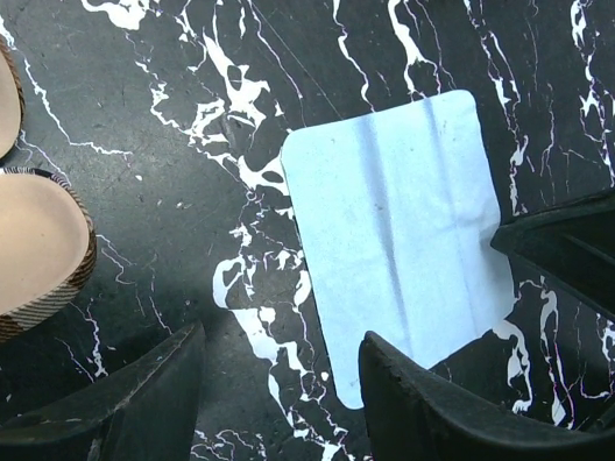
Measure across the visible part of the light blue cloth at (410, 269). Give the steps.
Real size ≈ 13.5 cm
Edges: (374, 115), (433, 365)
Apparent size = √((433 - 374)² + (365 - 115)²) = 257 px
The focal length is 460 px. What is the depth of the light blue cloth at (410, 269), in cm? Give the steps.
Depth = focal length · real size / apparent size = 460 · 13.5 / 257 = 24.2 cm
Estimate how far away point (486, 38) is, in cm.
25.3
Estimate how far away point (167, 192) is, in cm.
17.6
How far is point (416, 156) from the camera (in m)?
0.234
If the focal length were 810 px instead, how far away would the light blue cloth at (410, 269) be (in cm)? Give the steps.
Depth = focal length · real size / apparent size = 810 · 13.5 / 257 = 42.5 cm
